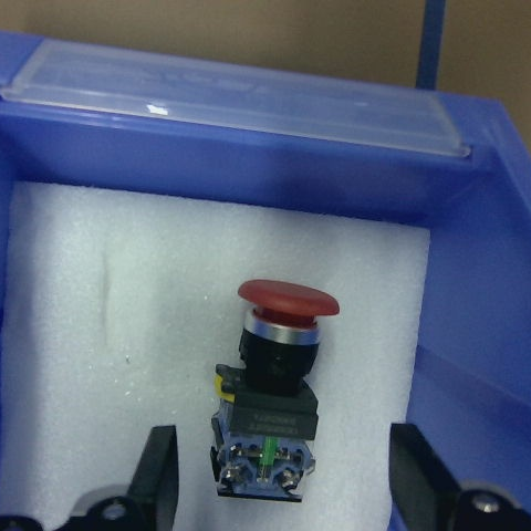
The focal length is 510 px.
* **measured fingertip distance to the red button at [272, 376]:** 1.4 in
